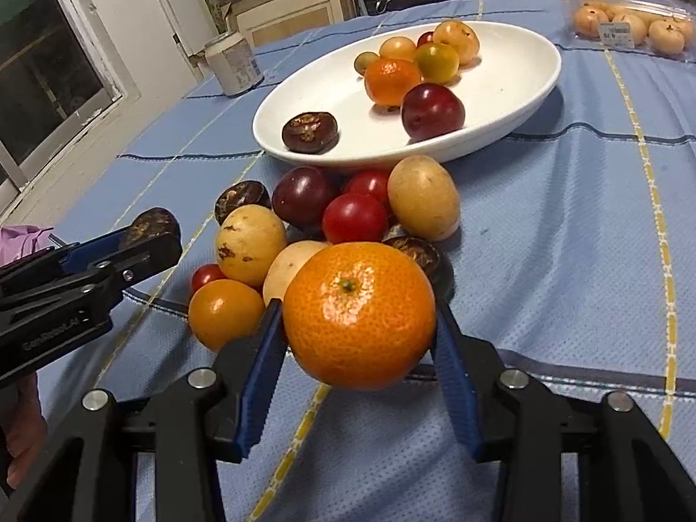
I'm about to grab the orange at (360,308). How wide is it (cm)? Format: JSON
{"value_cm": 5}
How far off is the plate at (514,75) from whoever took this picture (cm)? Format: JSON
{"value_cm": 27}
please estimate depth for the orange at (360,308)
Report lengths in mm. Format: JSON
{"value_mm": 102}
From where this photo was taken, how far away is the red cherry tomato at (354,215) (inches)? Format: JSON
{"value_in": 7}
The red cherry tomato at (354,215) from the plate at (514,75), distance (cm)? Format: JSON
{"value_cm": 20}
